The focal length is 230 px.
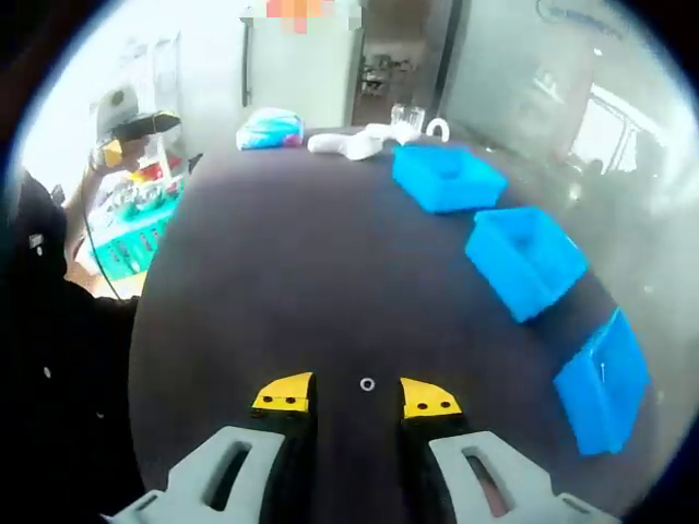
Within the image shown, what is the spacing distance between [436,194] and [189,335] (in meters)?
0.305

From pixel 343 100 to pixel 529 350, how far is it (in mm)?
1680

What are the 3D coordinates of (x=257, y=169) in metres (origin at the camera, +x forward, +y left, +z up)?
(0.330, 0.174, 0.166)

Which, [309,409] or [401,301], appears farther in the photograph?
[401,301]

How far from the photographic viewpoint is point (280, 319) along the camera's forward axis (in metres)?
0.171

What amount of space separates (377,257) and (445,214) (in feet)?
0.444

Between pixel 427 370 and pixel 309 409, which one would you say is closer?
pixel 309 409

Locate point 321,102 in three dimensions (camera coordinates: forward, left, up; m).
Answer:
(1.252, 0.276, 1.135)

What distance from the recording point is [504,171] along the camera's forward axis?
18.82 inches

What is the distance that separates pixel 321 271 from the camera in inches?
8.18

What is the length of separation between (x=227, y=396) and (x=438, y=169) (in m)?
0.423

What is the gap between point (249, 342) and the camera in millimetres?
154

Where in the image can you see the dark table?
[273,284]

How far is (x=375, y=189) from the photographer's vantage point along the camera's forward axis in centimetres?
31.5

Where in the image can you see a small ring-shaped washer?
[367,384]

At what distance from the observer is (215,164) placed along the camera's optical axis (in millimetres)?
346

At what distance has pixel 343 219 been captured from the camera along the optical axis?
260 mm

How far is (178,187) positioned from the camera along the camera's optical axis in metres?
0.997

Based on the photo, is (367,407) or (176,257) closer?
(367,407)
